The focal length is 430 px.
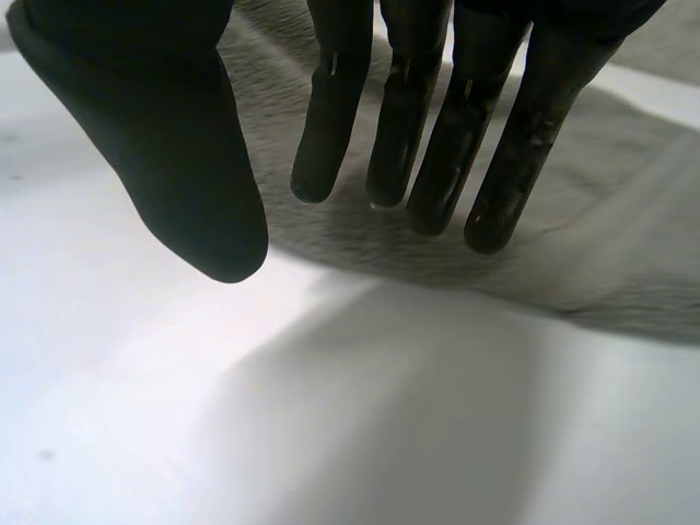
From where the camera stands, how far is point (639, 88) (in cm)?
53.3

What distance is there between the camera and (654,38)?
547mm
